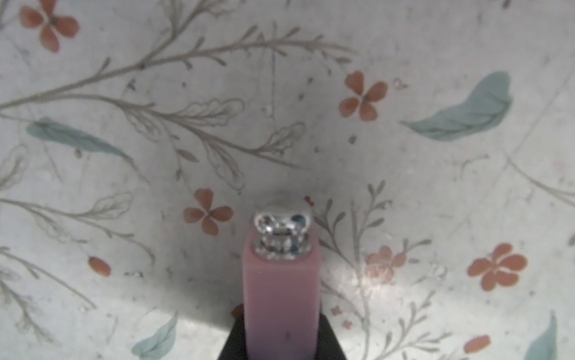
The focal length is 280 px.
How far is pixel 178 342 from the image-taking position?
100mm

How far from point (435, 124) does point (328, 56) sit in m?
0.034

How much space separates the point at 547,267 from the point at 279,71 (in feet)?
0.329

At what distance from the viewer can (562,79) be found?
7.2 cm

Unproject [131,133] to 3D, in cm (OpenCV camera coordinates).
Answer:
(-4.4, -1.2, 7.6)

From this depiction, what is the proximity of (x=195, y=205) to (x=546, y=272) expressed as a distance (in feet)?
0.367

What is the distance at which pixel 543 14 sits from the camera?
68 millimetres

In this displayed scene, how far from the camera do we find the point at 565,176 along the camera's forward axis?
0.264 ft

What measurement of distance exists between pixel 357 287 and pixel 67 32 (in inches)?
4.25

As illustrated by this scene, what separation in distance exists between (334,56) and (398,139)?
2.8 centimetres

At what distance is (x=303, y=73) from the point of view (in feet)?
0.235

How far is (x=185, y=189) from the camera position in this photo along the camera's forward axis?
82 millimetres

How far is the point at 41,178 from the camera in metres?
0.081

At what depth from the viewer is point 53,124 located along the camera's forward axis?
0.076 m

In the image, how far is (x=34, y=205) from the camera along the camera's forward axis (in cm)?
8.3

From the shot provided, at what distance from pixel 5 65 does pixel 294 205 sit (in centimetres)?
8.6

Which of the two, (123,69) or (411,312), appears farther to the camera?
(411,312)

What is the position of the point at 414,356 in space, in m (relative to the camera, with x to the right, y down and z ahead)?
(0.045, 0.059, 0.102)

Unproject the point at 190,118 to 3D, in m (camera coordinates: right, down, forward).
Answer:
(-0.027, -0.016, 0.075)
